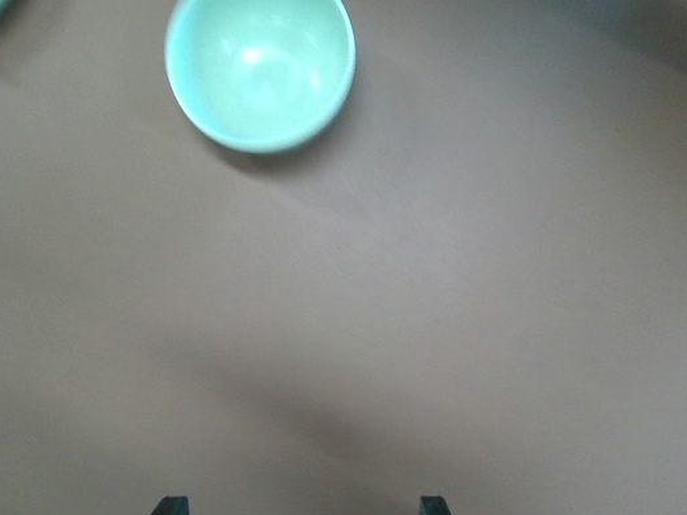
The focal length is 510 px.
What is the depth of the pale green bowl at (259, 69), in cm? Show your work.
Physical span ≈ 13.3 cm
Edge pixels: (168, 76), (353, 76)
Apparent span = 353 − 168 = 185 px
Distance from the camera = focal length × physical span ÷ apparent span = 510 × 13.3 ÷ 185 = 36.7 cm
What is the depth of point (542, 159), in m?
0.41
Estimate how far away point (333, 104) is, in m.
0.36
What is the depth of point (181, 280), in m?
0.43
